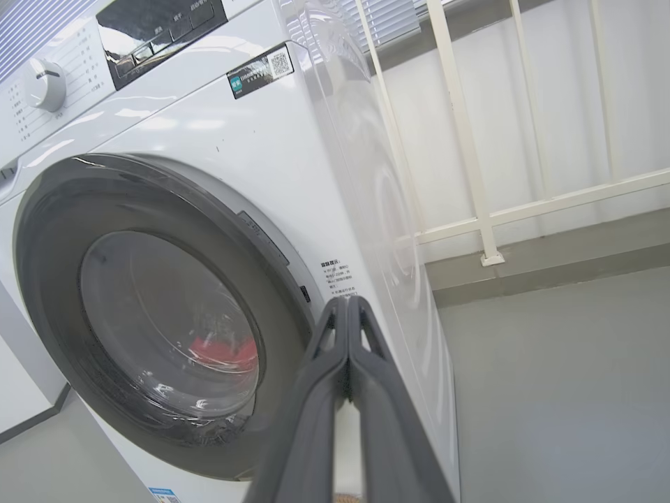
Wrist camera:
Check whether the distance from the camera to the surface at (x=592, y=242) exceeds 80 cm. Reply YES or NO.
YES

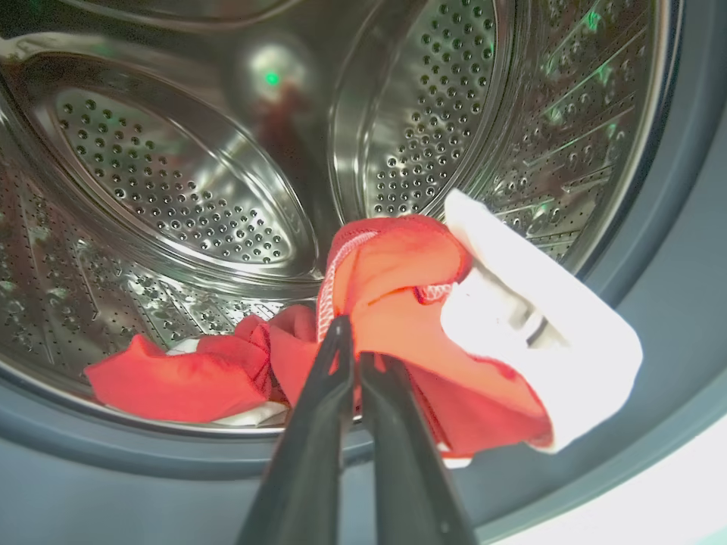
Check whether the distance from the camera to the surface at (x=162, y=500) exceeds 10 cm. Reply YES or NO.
YES

